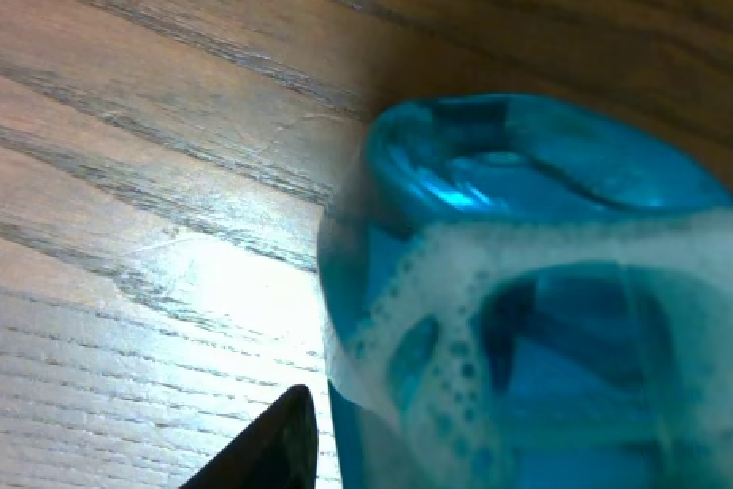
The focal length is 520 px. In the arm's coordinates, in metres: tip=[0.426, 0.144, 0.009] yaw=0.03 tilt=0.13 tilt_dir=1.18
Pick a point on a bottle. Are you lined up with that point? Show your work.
Bottle: pixel (581, 380)
Where the gripper would land: (428, 371)
Gap right in the picture ≈ 0.023 m
Gap up in the picture ≈ 0.017 m
Picture right, in the arm's axes = (cos(yaw), sin(yaw)) = (cos(0.03), sin(0.03)) = (1.000, 0.030)
Picture up, in the arm's axes = (-sin(yaw), cos(yaw)) = (-0.030, 1.000)
Move = gap right × picture right + gap up × picture up = 0.023 × (1.000, 0.030) + 0.017 × (-0.030, 1.000) = (0.022, 0.018) m
New position = tip + move = (0.426, 0.144) + (0.022, 0.018) = (0.448, 0.162) m
Distance to move = √(0.022² + 0.018²) = 0.028 m
Lined up (within 0.02 m)? 0.028 ≥ 0.02, so no
